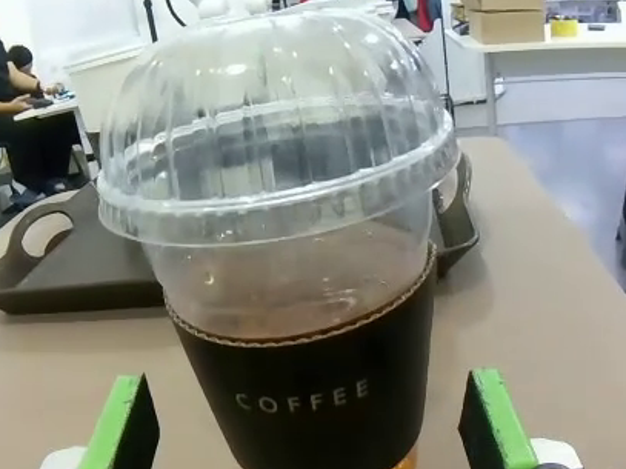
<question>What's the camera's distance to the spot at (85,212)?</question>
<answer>Approximately 566 millimetres.</answer>
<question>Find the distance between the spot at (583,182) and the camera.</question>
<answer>About 2718 millimetres from the camera.</answer>
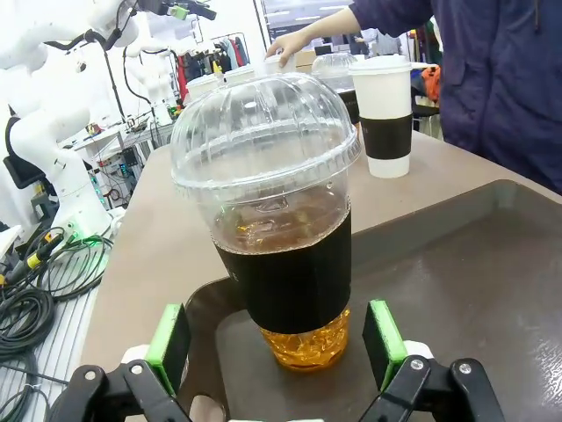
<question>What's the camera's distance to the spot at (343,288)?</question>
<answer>Approximately 170 millimetres.</answer>
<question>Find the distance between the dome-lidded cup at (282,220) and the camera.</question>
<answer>About 129 millimetres from the camera.</answer>
